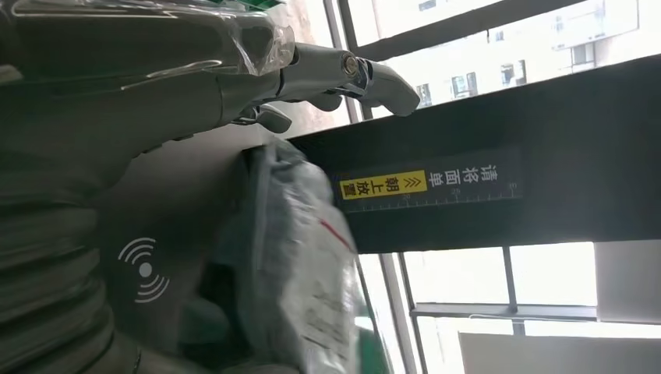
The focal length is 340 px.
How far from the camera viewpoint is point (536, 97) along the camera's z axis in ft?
0.904

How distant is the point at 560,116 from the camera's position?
27.1 cm
